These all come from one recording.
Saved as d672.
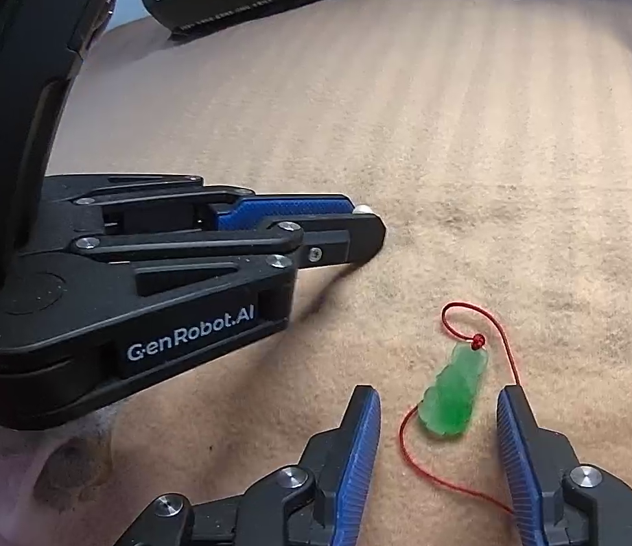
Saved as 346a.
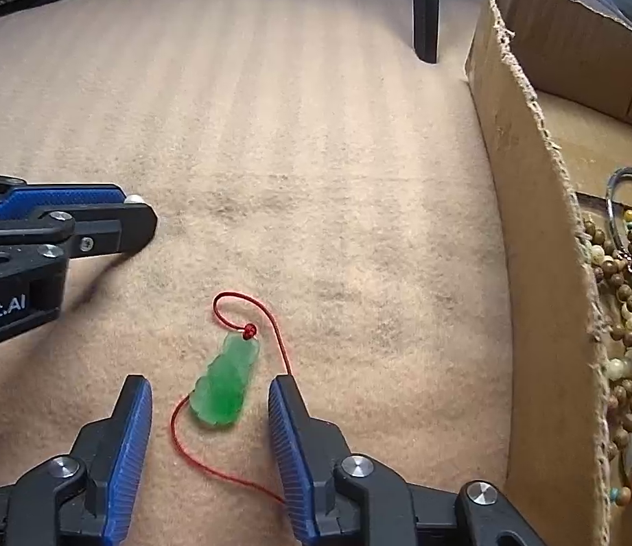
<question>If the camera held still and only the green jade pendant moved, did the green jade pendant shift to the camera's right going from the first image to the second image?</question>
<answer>no</answer>
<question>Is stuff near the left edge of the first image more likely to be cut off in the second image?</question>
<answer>yes</answer>
